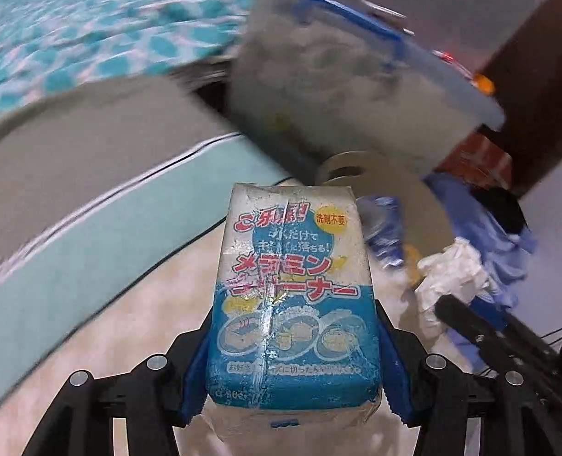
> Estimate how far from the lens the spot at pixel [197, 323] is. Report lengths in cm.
Depth: 17.6 cm.
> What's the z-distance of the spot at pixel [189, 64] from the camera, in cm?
I'd say 40.6 cm.
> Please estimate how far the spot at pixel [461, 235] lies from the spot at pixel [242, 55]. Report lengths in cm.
Roughly 66.2 cm in a straight line.
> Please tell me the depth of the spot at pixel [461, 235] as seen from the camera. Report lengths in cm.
Around 63.0 cm.
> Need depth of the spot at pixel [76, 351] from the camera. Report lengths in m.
Its depth is about 0.134 m.
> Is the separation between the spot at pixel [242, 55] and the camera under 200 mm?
Nope.
